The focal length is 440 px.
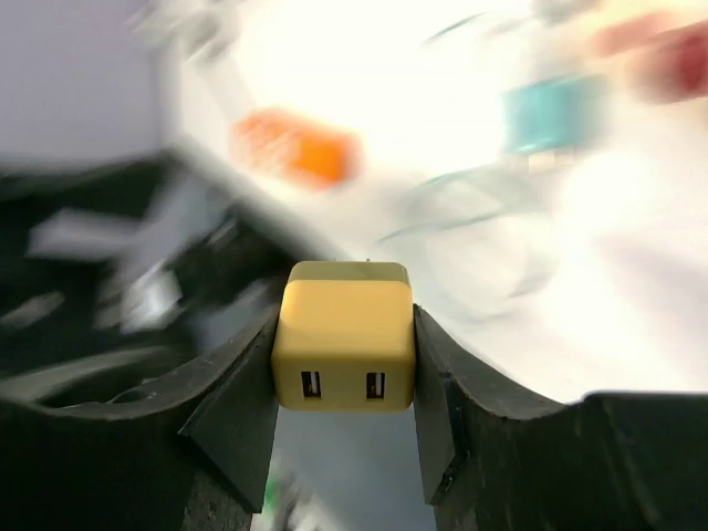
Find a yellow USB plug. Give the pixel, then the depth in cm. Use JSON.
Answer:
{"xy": [344, 349], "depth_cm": 11.9}

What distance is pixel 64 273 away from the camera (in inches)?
9.93

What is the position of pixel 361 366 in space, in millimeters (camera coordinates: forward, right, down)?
(119, 0, 28)

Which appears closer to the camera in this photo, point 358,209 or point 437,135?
point 437,135

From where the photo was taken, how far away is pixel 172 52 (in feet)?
2.024

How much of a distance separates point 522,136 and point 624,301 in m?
0.138

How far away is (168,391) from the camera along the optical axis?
0.078m

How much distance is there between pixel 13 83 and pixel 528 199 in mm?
632

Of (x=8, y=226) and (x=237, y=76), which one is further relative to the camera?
(x=237, y=76)

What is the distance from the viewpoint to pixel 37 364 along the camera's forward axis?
0.216 meters

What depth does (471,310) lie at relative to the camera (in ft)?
1.320

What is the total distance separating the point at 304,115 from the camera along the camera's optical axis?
471 mm

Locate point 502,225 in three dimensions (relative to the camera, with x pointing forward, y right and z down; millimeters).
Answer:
(353, 114, -31)

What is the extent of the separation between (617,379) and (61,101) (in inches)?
28.80

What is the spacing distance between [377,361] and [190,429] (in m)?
0.060

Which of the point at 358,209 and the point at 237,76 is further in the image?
the point at 237,76

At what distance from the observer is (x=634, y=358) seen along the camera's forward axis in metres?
0.315

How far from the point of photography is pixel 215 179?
0.649 m
